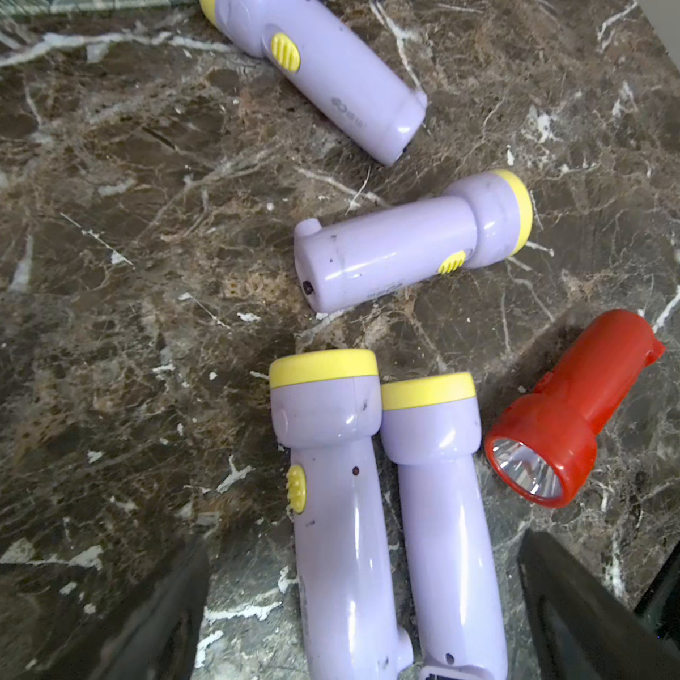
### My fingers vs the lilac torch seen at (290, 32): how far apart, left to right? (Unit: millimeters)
left 35 millimeters

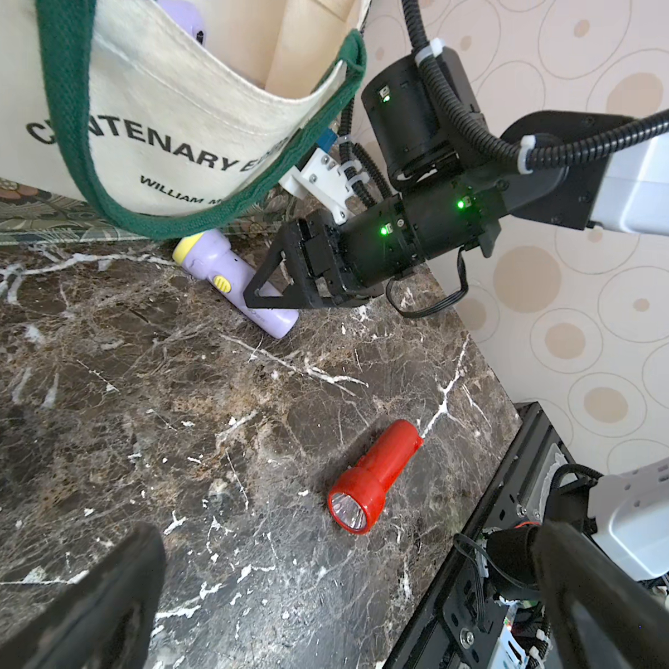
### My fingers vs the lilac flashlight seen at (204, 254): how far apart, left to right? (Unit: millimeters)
left 129 millimeters

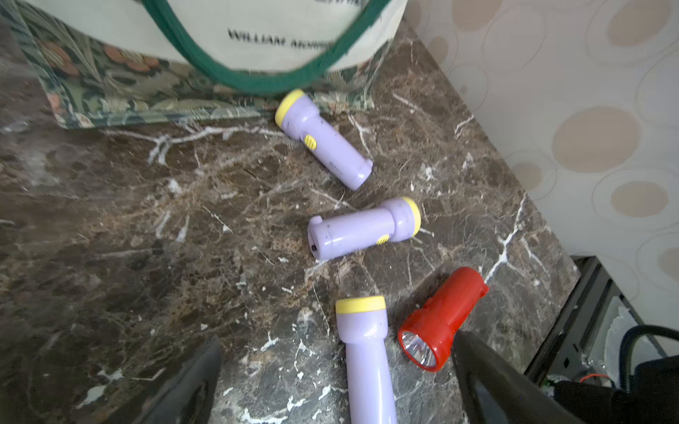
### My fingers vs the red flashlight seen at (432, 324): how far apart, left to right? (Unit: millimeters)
right 90 millimeters

